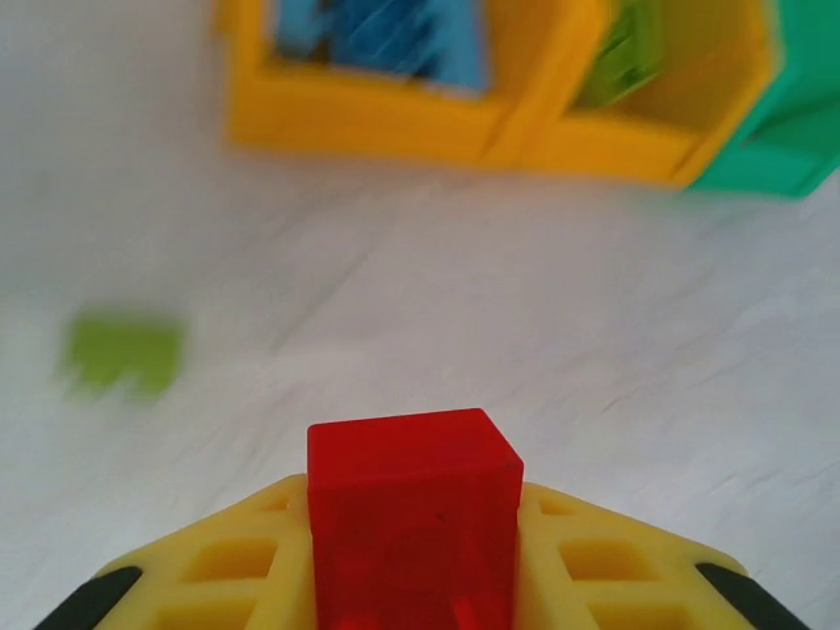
Looking at this photo, what's the depth of the red lego near x=412, y=507? Measure in centimetres. Answer in a sentence. Along the camera's viewing axis, the red lego near x=412, y=507 is 7.3 cm out.
need width of the lime lego near x=125, y=352
Measure in centimetres. Answer in a sentence. The lime lego near x=125, y=352 has a width of 2.4 cm.
i need the depth for the lime lego near x=125, y=352
Measure in centimetres. Answer in a sentence. The lime lego near x=125, y=352 appears at a camera distance of 17.9 cm.
